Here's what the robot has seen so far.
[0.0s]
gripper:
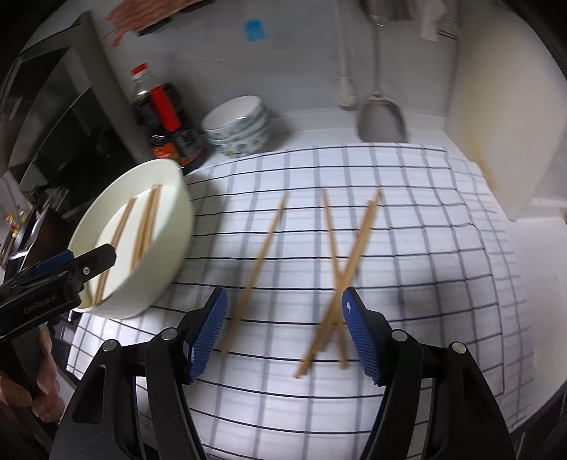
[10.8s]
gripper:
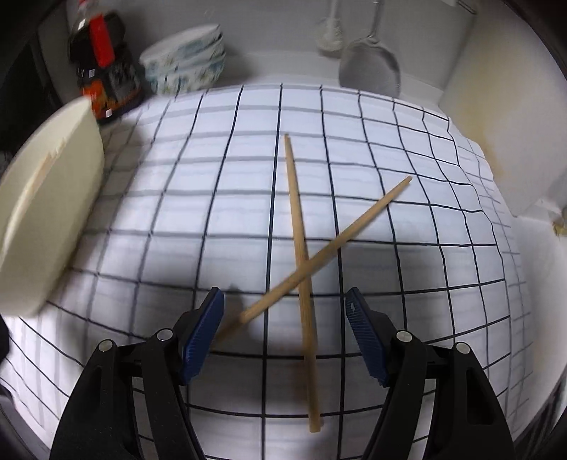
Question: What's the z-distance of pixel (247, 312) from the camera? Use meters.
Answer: 0.126

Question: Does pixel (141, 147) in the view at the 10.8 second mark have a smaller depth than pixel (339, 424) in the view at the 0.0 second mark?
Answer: No

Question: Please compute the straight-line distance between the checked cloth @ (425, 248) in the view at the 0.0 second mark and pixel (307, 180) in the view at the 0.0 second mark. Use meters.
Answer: 0.197

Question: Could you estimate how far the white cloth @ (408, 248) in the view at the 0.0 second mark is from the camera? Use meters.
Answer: 0.236

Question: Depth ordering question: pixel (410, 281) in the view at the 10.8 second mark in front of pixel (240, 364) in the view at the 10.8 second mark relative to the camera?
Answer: No

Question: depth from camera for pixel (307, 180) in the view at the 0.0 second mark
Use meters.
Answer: 0.325

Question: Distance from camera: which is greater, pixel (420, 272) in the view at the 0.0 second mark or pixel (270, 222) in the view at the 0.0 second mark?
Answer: pixel (270, 222) in the view at the 0.0 second mark

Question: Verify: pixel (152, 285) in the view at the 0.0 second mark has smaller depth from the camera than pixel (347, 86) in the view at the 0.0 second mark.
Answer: Yes

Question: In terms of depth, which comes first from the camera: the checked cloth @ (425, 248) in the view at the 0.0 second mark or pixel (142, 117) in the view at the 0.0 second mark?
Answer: checked cloth @ (425, 248) in the view at the 0.0 second mark

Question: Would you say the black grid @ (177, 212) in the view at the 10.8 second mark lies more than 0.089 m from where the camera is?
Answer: Yes

